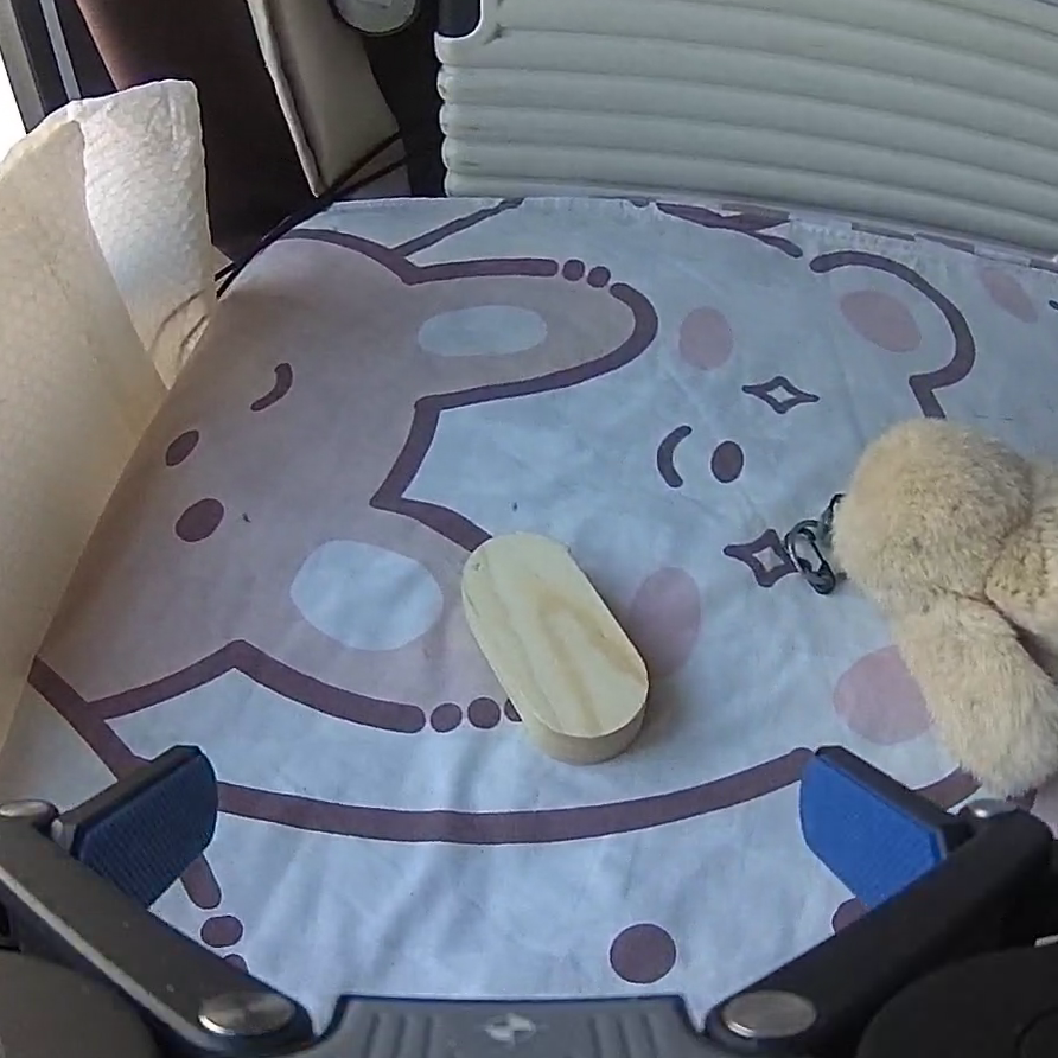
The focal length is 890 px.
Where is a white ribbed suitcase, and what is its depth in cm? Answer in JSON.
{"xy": [631, 39], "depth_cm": 42.8}
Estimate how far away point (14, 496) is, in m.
0.347
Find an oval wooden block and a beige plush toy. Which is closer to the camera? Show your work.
Oval wooden block: pixel (559, 655), depth: about 31.2 cm
Beige plush toy: pixel (1020, 601), depth: about 27.7 cm
Compare the depths: 27.7 < 31.2
Closer: beige plush toy
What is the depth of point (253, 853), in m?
0.295
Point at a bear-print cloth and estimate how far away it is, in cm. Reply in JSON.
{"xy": [651, 387], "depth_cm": 42.0}
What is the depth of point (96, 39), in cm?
39.4
